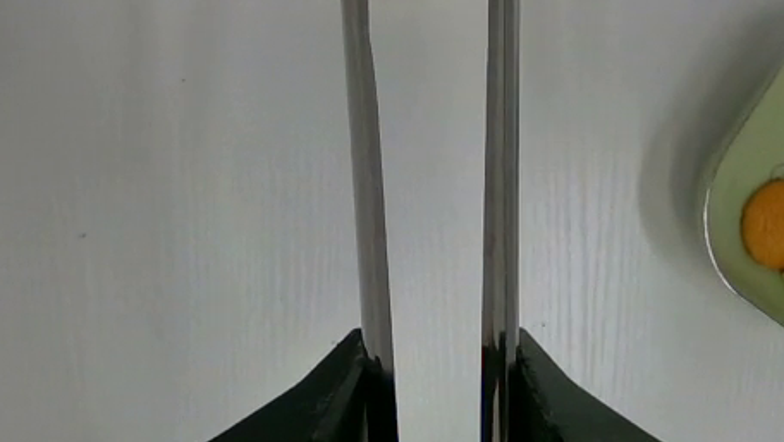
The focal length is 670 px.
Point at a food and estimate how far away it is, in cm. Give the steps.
Pixel: (779, 224)
Endpoints: (780, 179), (780, 269)
Apparent size = 269 - 179 = 90 px
Actual size ~ 4.4 cm
Depth = focal length * actual size / apparent size = 670 * 4.4 / 90 = 32.8 cm
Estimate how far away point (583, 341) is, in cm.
32.9
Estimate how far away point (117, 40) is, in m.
0.274
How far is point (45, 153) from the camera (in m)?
0.277
